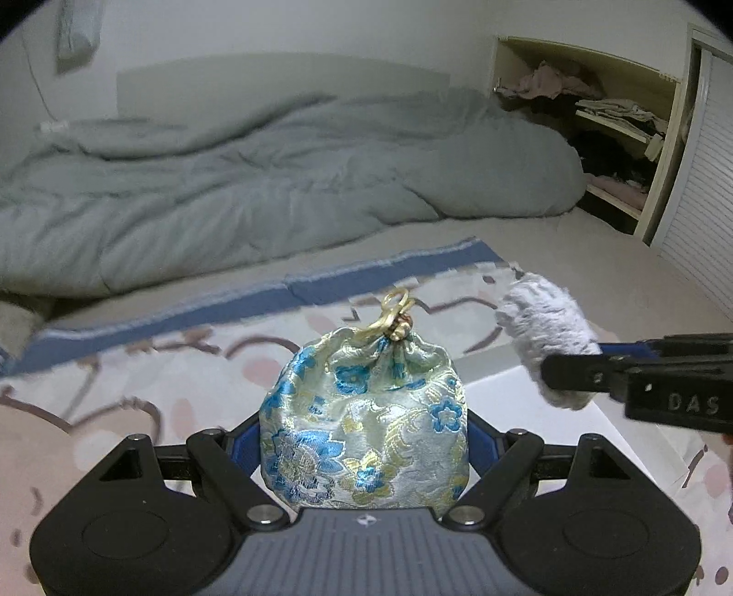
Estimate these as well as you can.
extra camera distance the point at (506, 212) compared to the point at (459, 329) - 35.4 cm
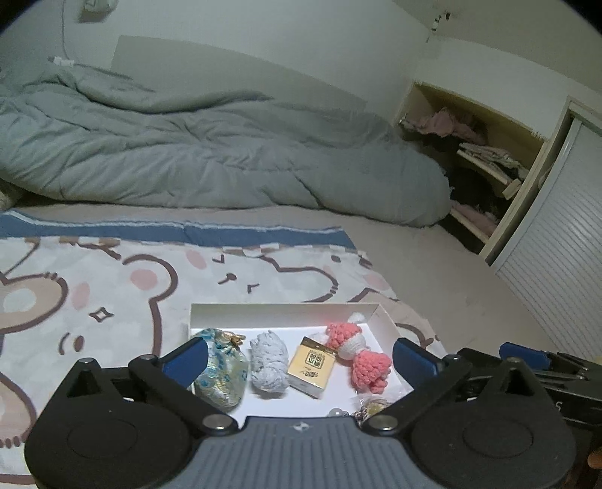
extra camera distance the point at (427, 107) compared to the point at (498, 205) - 22.3 cm
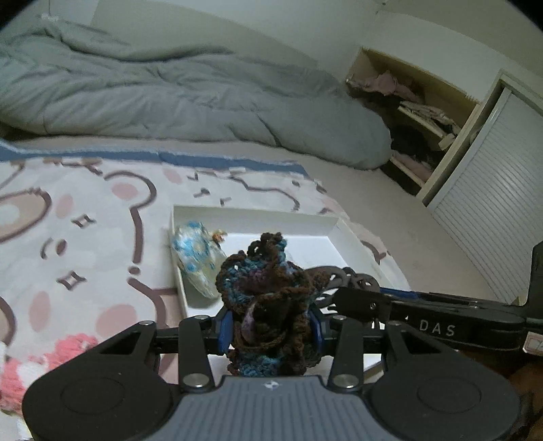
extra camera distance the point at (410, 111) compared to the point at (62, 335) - 84.0 cm
